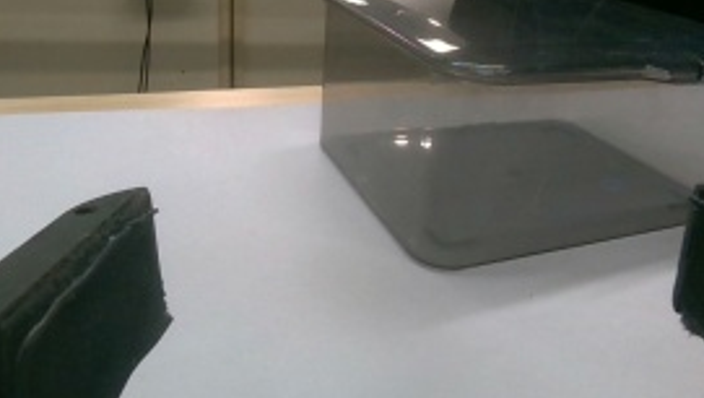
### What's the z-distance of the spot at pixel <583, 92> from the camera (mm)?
I'd estimate 244 mm.

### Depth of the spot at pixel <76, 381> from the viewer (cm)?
It's about 7.1 cm away.

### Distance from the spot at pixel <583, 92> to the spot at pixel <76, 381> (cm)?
Around 23.1 cm.

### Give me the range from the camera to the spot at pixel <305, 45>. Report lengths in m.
The depth is 1.601 m.

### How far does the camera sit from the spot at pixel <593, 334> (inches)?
The depth is 9.5 in.

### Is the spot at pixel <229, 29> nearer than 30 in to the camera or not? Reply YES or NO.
NO

